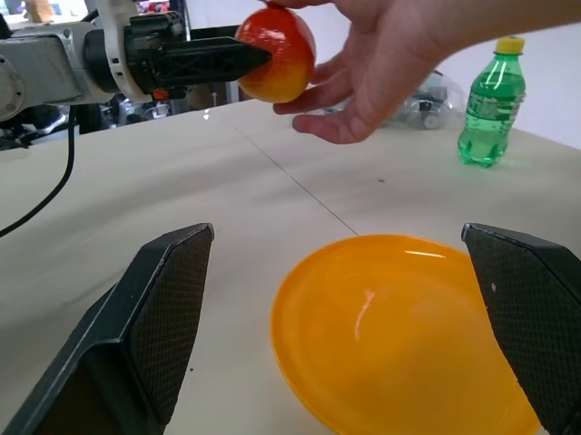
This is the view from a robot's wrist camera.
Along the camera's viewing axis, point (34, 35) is 26.2 cm out.
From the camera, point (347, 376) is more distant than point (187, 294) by 16.8 cm.
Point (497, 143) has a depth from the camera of 48.9 cm.
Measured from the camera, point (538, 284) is 7.0 cm away.
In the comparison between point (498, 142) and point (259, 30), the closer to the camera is point (259, 30).
